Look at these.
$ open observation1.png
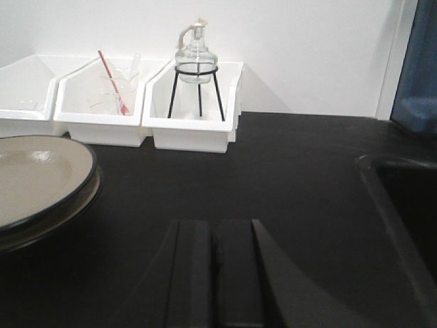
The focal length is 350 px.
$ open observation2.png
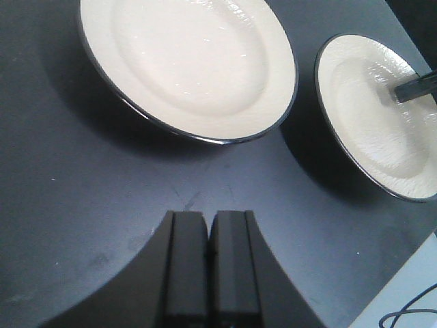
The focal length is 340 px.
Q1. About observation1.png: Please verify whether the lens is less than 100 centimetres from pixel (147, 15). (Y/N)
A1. Y

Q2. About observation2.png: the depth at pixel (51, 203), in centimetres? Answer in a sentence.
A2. The camera's distance to pixel (51, 203) comes out to 24.6 centimetres.

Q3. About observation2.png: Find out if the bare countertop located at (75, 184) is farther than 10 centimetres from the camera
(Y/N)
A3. Y

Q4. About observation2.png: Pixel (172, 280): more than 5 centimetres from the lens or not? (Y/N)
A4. Y

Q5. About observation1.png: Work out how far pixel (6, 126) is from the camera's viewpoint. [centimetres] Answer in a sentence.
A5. Pixel (6, 126) appears at a camera distance of 65.1 centimetres.

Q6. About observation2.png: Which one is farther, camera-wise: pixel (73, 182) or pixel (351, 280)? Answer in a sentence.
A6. Comparing pixel (73, 182) with pixel (351, 280), the object at greater depth is pixel (351, 280).

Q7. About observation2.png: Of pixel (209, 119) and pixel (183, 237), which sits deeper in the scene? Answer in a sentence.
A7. Seen from the camera, of pixel (209, 119) and pixel (183, 237) the further one is pixel (209, 119).

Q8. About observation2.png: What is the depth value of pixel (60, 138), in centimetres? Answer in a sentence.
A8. From where the picture was taken, pixel (60, 138) is about 27.0 centimetres away.

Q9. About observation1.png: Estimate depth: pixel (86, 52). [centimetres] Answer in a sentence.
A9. The depth at pixel (86, 52) is 78.7 centimetres.

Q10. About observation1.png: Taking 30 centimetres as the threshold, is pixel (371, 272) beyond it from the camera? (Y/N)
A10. Y

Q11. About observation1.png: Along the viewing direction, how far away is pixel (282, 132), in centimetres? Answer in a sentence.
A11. Pixel (282, 132) has a depth from the camera of 70.0 centimetres.

